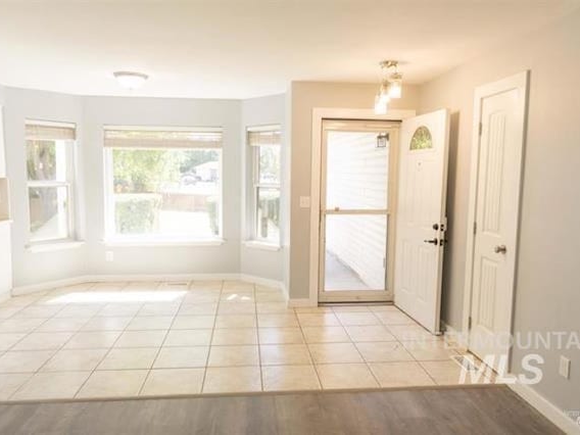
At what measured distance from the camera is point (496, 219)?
3.05 meters

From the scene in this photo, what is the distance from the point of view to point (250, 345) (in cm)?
352

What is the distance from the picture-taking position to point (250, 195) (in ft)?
18.2

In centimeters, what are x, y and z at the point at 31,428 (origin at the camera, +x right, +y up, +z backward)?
(-148, -121, -235)

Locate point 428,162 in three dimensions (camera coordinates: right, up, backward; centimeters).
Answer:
(129, 51, -388)

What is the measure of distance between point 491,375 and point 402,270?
5.14ft

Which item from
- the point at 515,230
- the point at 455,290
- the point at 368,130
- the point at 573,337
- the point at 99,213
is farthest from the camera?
the point at 99,213

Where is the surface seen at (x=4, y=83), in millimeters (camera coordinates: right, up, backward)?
(-3078, 1447, -4427)

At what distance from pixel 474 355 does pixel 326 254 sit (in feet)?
6.05

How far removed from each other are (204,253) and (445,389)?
3.64 m

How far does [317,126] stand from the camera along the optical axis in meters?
4.35

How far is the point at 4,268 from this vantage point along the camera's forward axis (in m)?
4.58

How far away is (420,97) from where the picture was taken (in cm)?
442

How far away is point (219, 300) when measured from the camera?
4.76 meters

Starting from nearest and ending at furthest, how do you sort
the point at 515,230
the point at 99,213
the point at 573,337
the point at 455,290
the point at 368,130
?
1. the point at 573,337
2. the point at 515,230
3. the point at 455,290
4. the point at 368,130
5. the point at 99,213

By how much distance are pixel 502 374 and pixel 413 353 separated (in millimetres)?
673

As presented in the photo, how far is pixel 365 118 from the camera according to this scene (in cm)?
444

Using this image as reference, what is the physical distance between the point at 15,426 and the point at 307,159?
3.25 meters

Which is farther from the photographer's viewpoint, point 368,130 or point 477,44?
point 368,130

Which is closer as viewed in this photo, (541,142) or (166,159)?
(541,142)

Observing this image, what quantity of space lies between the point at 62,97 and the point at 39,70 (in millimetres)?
1138

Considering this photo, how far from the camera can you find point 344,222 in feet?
15.5

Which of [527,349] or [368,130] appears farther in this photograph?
[368,130]
